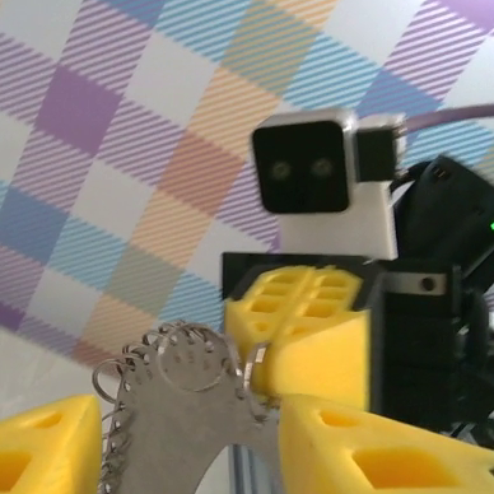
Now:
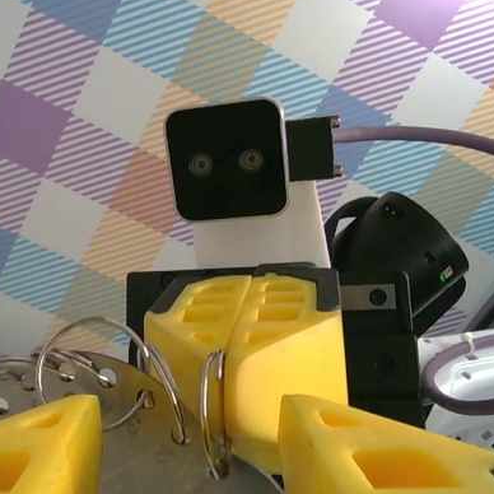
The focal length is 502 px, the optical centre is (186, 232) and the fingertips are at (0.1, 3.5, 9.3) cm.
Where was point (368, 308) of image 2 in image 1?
[418, 293]
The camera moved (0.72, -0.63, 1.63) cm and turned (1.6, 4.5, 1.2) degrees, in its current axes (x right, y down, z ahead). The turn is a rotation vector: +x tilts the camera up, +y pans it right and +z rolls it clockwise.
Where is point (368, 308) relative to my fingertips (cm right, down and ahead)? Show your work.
Match in image 1: (418, 293)
Lens distortion: small
With the camera's turn undone = (418, 293) rotated by (-1.6, -4.5, -1.2) degrees = (374, 301)
Shift in y = 301 - 308 = -7 px, too small to triangulate
Depth ≈ 17.6 cm
Right of the camera = (x - centre x) × depth / focal length = (368 - 186) × 17.6 / 502 = 6.4 cm
Down from the camera = (y - centre y) × depth / focal length = (308 - 232) × 17.6 / 502 = 2.7 cm
From the fingertips = (right, down, depth) - fingertips = (6.4, 2.7, 17.6) - (0.1, 3.5, 9.3) = (6.3, -0.8, 8.3) cm
If I closed now, would that point be between the fingertips? no
